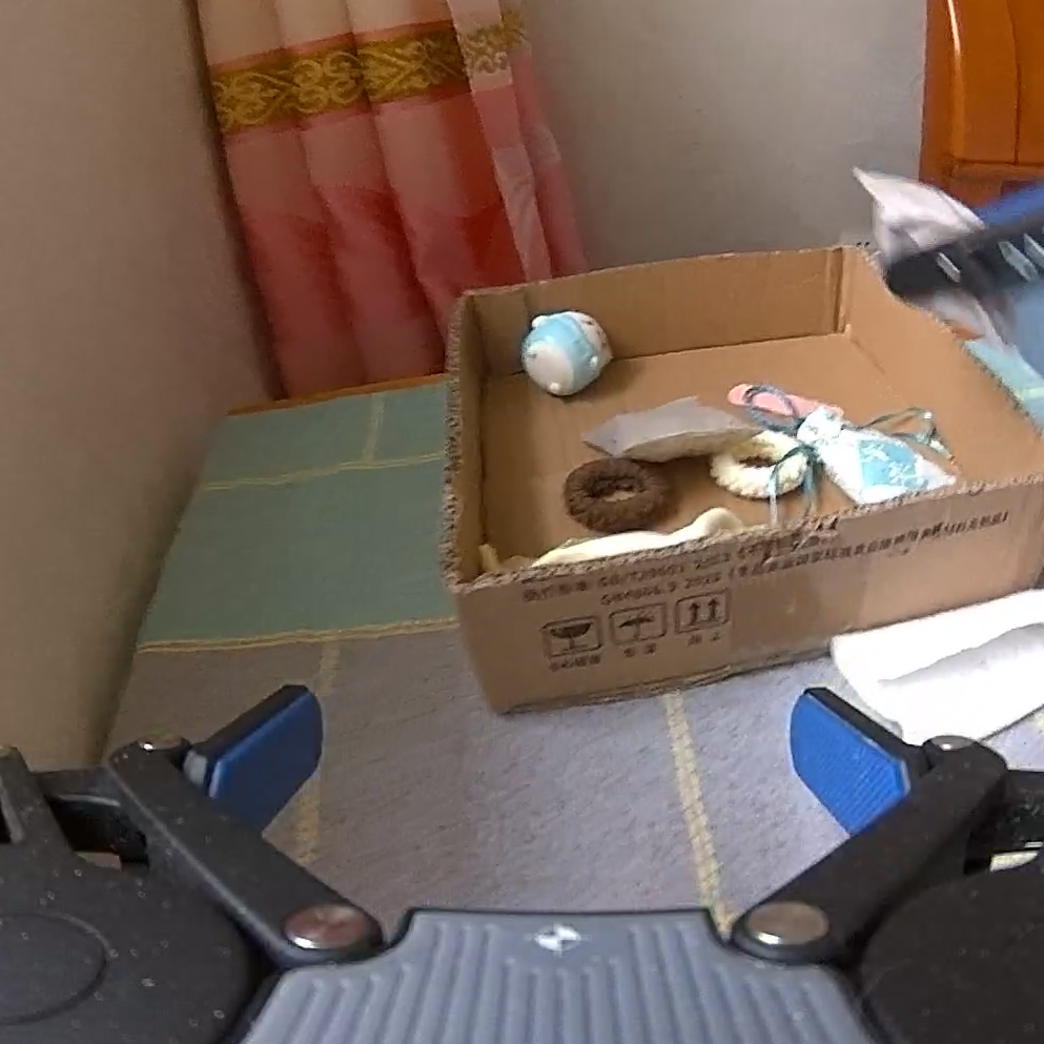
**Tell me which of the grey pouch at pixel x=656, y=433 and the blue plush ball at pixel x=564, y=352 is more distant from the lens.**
It would be the blue plush ball.

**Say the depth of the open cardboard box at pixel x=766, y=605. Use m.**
The depth is 0.286 m.

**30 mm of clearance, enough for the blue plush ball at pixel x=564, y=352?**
No

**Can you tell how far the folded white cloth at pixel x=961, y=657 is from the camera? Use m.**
It's roughly 0.293 m from the lens.

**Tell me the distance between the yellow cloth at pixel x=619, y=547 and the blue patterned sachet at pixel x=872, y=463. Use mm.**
Looks like 139 mm.

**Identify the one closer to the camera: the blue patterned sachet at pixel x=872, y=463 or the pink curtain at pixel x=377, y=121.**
The blue patterned sachet is nearer.

